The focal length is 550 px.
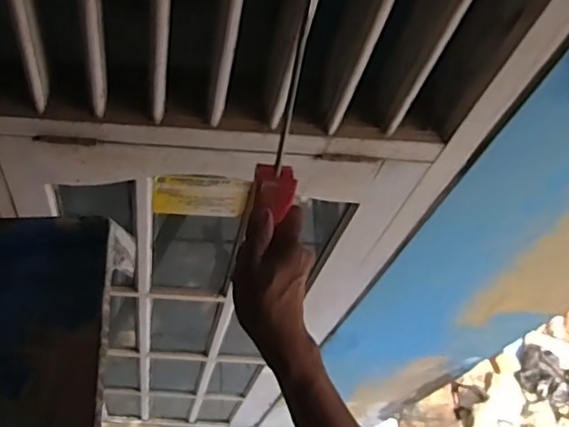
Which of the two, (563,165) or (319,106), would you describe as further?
(563,165)

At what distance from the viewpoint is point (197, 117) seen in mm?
732

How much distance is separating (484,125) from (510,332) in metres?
0.717

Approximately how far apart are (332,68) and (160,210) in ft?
1.188

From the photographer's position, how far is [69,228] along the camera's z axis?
58.4 centimetres

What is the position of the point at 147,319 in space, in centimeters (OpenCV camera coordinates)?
(-33.0, 25.5, 127.0)

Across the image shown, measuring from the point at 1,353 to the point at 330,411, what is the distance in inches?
13.98

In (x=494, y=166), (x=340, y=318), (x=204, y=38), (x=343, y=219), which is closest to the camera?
(x=204, y=38)

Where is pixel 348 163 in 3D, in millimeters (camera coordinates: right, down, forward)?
(82, -69, 822)

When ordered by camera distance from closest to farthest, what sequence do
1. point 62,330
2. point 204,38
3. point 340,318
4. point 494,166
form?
point 62,330 → point 204,38 → point 494,166 → point 340,318

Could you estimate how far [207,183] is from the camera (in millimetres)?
861

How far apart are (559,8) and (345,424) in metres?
0.475

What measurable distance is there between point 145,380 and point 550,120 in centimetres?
131.1

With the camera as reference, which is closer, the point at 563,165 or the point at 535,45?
the point at 535,45

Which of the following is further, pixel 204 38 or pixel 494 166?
pixel 494 166

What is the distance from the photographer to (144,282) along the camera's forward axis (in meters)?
1.100

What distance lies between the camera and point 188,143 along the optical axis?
2.497ft

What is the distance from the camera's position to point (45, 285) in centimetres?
57.2

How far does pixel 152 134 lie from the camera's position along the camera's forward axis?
738mm

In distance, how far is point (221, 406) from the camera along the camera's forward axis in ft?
7.178

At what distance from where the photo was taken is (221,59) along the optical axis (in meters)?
0.654

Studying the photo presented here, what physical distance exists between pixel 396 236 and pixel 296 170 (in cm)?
28.1

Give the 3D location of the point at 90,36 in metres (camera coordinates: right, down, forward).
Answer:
(-0.220, -0.199, 0.598)
